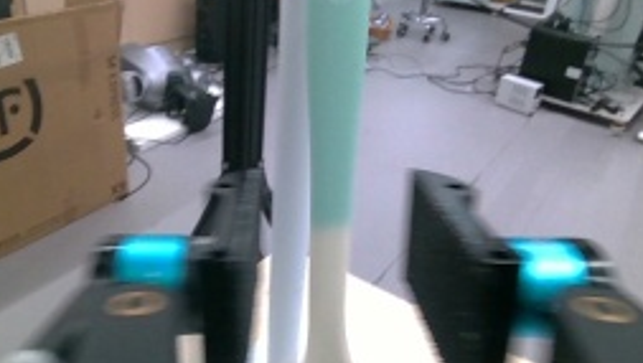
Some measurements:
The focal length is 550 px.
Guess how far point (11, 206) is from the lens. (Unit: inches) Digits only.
59
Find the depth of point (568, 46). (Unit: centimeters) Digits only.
293
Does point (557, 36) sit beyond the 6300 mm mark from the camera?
No
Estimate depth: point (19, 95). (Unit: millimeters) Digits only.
1413
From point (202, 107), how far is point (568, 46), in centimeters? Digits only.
191
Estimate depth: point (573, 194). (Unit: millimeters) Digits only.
2306
